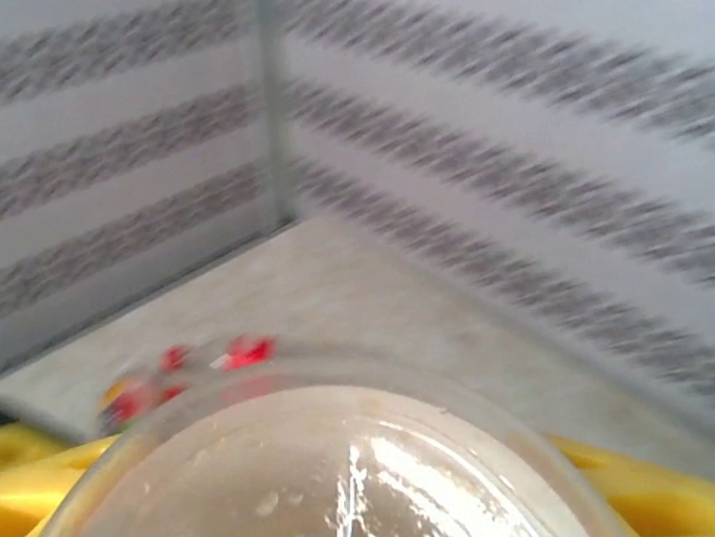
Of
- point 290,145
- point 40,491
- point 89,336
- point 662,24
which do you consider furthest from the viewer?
point 290,145

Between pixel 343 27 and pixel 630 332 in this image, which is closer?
pixel 630 332

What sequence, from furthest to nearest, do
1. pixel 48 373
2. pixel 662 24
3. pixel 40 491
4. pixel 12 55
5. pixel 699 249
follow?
pixel 48 373, pixel 12 55, pixel 699 249, pixel 662 24, pixel 40 491

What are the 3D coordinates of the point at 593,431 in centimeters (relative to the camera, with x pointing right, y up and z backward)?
(25.4, -17.5, -64.9)

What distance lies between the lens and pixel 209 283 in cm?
85.1

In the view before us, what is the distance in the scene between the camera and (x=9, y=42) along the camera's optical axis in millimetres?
606

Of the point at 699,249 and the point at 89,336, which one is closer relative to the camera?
the point at 699,249

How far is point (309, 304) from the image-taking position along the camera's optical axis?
815 mm

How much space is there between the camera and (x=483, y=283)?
0.78 metres

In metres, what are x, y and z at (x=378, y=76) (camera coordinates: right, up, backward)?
(0.028, 0.250, -0.747)

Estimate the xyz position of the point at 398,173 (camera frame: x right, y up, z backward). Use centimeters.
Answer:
(5.5, 13.1, -80.4)

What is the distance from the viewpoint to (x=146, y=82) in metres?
0.75

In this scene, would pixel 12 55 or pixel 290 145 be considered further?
pixel 290 145

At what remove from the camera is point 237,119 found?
0.88 meters

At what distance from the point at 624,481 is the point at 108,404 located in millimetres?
605

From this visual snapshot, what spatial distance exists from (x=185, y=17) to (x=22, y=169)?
28.7cm

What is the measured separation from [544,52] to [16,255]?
2.200 feet

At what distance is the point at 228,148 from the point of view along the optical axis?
895mm

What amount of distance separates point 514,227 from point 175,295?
0.48 meters

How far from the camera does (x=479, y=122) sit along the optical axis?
0.68 m

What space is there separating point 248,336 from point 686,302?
1.650 feet

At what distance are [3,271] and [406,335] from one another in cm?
52.5

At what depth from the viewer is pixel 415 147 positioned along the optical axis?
76.0 centimetres
